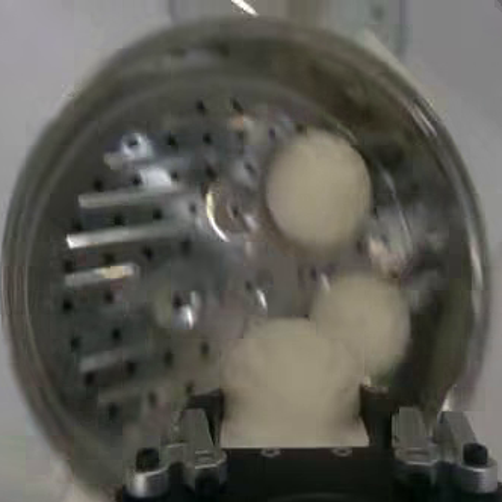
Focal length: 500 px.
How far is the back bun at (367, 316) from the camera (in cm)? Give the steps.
True span ≈ 7.1 cm
Edge pixels: (333, 279), (402, 354)
Span in pixels = √((402 - 333)² + (354 - 279)²) = 102 px
Distance = focal length · true span / span in pixels = 500 · 7.1 / 102 = 34.8 cm
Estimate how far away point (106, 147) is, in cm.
30.8
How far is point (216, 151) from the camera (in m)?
0.340
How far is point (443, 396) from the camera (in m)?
0.332
